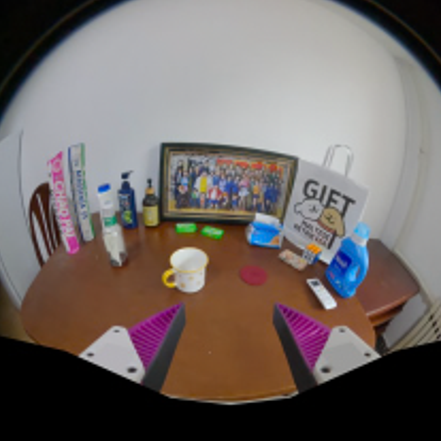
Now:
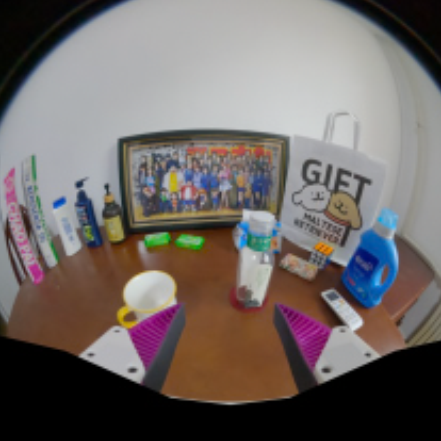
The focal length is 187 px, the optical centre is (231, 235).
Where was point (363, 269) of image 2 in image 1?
[340, 266]
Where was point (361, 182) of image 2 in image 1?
[346, 201]
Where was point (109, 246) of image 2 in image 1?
[143, 229]
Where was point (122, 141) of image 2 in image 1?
[164, 145]
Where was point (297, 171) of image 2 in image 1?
[300, 187]
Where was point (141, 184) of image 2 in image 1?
[177, 182]
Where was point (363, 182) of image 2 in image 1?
[348, 201]
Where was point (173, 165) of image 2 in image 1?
[204, 170]
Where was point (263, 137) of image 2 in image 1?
[277, 156]
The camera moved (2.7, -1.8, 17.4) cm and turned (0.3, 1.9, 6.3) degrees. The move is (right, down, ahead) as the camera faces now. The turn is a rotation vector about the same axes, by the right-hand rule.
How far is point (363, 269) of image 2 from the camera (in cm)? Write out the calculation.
Match in image 1: (340, 266)
Lens distortion: too large to triangulate
Estimated depth ≈ 36.2 cm
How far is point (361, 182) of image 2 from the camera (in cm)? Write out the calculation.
Match in image 1: (346, 201)
Lens distortion: too large to triangulate
Estimated depth ≈ 38.3 cm
